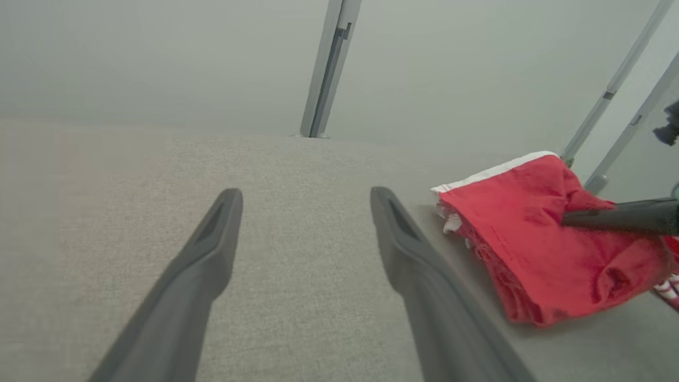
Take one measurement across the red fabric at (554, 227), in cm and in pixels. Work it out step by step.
Actual span: about 13.4 cm
Opposite edges: (520, 165), (600, 310)
Apparent span = sqrt((600 - 520)^2 + (310 - 165)^2) = 166 px
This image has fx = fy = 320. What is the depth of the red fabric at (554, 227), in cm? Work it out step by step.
Depth = focal length * actual span / apparent span = 320 * 13.4 / 166 = 25.8 cm
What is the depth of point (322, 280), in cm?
22.8
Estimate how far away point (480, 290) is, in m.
0.252
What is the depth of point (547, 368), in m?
0.213
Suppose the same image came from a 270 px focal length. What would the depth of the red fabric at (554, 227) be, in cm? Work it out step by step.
Depth = focal length * actual span / apparent span = 270 * 13.4 / 166 = 21.8 cm
